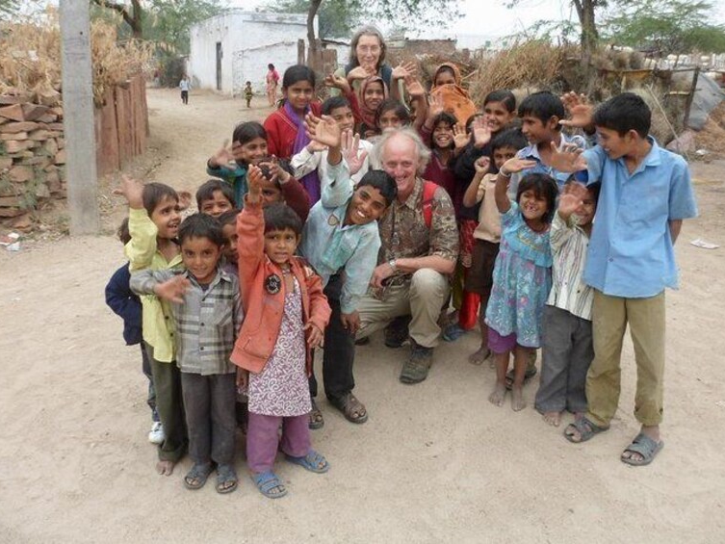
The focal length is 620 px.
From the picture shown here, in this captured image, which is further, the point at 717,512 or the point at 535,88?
the point at 535,88

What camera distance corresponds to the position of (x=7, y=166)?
23.2 ft

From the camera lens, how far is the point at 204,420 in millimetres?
2695

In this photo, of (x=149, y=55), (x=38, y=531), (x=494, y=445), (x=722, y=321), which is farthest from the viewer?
(x=149, y=55)

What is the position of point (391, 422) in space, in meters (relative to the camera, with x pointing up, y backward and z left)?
(-0.81, -3.33, -0.16)

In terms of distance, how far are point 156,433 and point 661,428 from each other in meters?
2.64

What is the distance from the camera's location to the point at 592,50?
13551 millimetres

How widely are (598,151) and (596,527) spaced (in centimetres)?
167

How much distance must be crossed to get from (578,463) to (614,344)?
607 millimetres

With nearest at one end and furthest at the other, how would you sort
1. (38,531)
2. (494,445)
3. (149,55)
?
(38,531), (494,445), (149,55)

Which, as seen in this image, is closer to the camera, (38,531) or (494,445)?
(38,531)

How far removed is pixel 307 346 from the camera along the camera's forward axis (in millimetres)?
2745

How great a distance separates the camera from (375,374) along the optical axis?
12.5 ft

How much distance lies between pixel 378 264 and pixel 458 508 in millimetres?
1474

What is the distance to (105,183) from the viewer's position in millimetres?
8886

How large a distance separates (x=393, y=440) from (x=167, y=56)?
110 ft

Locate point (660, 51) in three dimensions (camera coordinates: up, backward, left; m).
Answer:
(8.01, -22.42, -10.85)

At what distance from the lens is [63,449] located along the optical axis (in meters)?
3.04

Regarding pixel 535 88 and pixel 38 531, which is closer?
pixel 38 531

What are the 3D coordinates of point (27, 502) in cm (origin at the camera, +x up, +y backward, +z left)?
(-100, -267, 146)

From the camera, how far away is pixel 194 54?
3261cm

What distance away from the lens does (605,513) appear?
2.67 m

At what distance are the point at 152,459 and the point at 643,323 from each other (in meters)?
2.42
